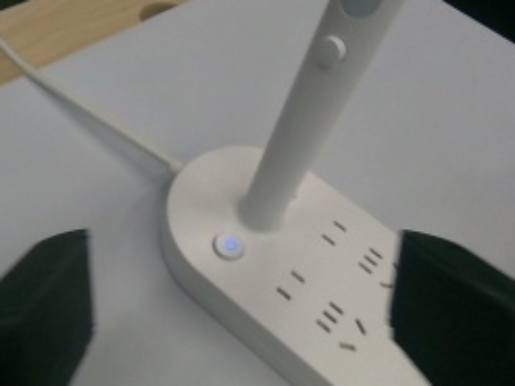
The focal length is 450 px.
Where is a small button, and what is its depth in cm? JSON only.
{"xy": [230, 249], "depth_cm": 23.0}
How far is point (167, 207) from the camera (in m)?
0.241
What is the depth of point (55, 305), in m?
0.077
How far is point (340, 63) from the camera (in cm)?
15.5
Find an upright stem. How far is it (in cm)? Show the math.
Location: (297, 126)
Opposite edges: (295, 80), (342, 108)
Apparent size = √((342 - 295)² + (108 - 80)²) = 55 px
Real size ≈ 2.0 cm
Depth = focal length · real size / apparent size = 450 · 2.0 / 55 = 16.4 cm
